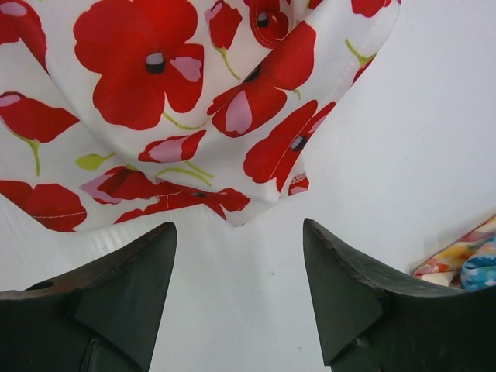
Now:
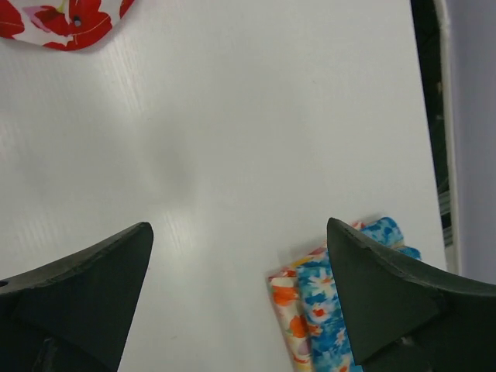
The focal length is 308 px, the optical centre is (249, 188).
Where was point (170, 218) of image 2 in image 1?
[303, 207]
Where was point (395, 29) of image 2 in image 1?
out of view
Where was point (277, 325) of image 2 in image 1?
hidden
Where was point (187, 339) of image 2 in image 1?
[314, 349]
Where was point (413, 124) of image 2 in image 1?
out of view
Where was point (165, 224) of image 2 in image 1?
[296, 215]
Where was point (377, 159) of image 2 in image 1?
out of view
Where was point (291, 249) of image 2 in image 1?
[442, 236]
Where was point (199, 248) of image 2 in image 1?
hidden
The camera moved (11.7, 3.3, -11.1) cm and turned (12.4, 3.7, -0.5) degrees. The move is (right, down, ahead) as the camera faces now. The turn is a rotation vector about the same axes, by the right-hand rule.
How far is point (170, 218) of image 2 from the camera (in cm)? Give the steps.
In image 1: (303, 207)
Lens distortion: small
Without the rotation = (303, 207) rotated by (-12.4, -3.7, 0.5) degrees = (284, 276)
Disparity in x = 284 - 170 = 114 px
Pixels from centre = 284 - 249 = 35 px
Depth = (focal length × move right - pixels from centre × move ahead) / disparity = (308 × 11.7 - 35 × (-11.1)) / 114 = (3603.6 - (-388.5)) / 114 = 3992.1 / 114 = 35.0 cm
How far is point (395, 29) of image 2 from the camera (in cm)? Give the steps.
In image 1: out of view, so can't triangulate
Estimated depth ≈ 45.3 cm
